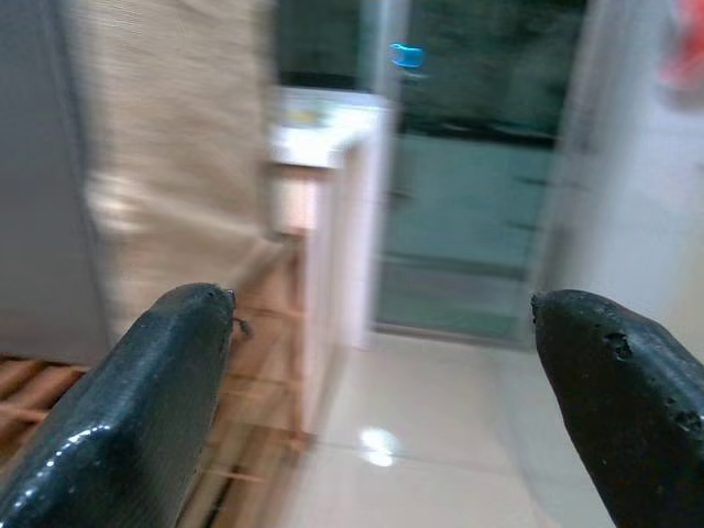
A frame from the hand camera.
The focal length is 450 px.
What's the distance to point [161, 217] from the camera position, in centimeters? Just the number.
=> 41.3
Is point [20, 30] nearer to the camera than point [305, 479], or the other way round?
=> point [20, 30]
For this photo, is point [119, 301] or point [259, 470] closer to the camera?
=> point [119, 301]
